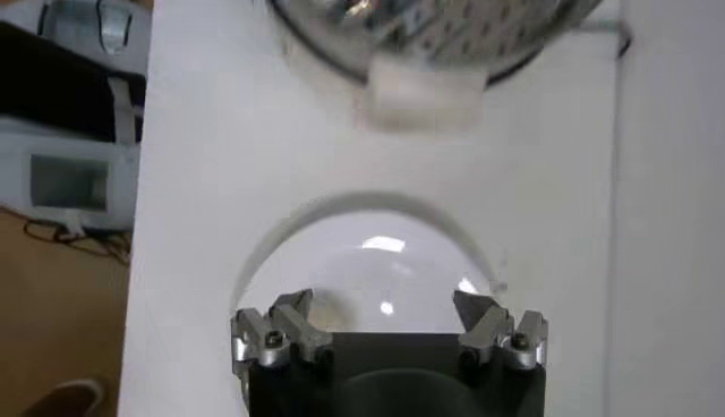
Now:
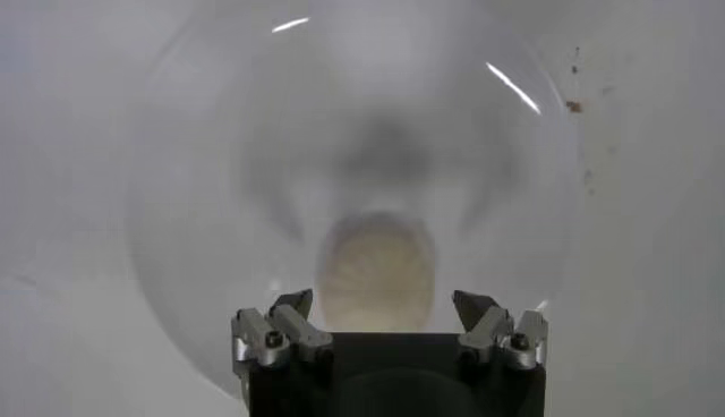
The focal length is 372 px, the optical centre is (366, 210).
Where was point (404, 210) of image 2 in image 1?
hidden
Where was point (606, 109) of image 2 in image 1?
[523, 289]
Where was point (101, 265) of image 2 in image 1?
[207, 382]
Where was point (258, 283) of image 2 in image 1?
hidden
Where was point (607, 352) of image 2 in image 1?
out of view
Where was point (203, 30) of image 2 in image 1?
[281, 251]
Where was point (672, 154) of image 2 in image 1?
[564, 317]
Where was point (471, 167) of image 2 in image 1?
[435, 327]
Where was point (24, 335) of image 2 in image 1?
out of view
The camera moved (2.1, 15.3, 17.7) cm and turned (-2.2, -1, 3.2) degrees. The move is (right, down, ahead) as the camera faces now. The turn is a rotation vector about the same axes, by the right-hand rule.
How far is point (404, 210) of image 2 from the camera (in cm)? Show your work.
Same point in image 1: hidden, so can't triangulate
Depth ≈ 27.6 cm
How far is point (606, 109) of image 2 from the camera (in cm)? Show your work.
Same point in image 1: (523, 289)
Lens distortion: small
Without the rotation = (523, 289) rotated by (2.2, 1, -3.2) degrees = (533, 266)
Shift in y = 266 - 109 = 157 px
Pixels from centre = 266 - 210 = 56 px
Depth = (focal length * move down - pixels from centre * move ahead) / shift = (372 * 15.3 - 56 * 17.7) / 157 = (5691.6 - 991.2) / 157 = 4700.4 / 157 = 29.9 cm
